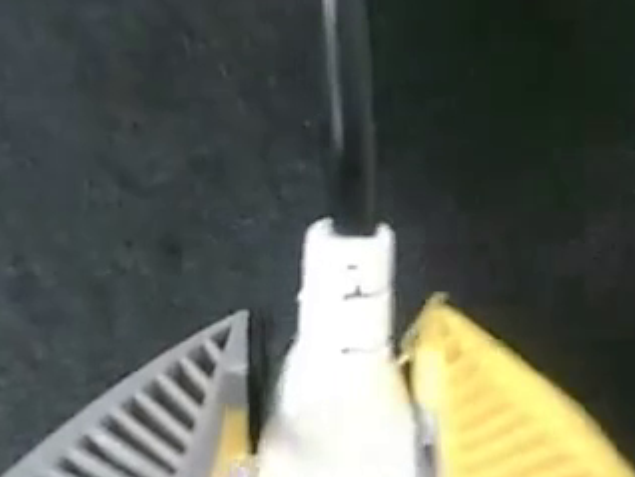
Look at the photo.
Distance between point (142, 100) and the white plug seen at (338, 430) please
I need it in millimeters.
68 mm.
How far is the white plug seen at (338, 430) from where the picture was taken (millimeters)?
121 mm.
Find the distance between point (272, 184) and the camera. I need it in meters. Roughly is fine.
0.16 m.
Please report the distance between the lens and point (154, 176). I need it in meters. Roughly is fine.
0.16 m.
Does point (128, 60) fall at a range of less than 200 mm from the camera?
Yep.
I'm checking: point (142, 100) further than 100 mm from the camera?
Yep.
